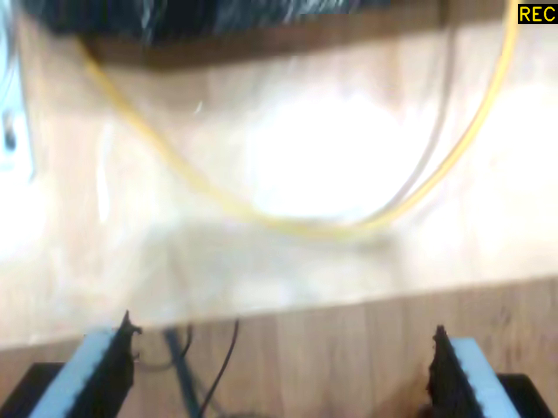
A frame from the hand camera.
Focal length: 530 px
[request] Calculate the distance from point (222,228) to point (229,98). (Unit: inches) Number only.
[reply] 3.6
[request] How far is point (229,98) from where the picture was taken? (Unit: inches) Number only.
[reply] 14.5
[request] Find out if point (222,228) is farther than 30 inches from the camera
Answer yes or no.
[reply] no
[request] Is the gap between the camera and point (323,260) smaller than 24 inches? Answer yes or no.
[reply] yes
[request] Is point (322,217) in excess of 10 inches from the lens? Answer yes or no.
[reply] yes
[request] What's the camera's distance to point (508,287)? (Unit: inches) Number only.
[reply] 16.5
